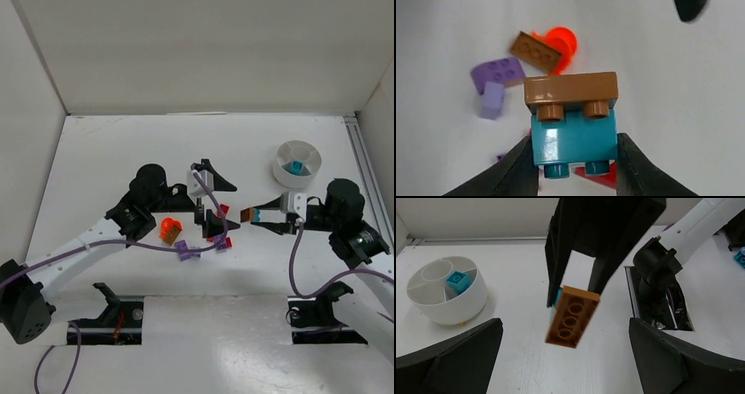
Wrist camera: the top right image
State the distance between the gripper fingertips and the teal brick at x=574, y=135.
I estimate 2.0 cm.
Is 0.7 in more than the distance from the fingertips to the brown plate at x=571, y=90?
No
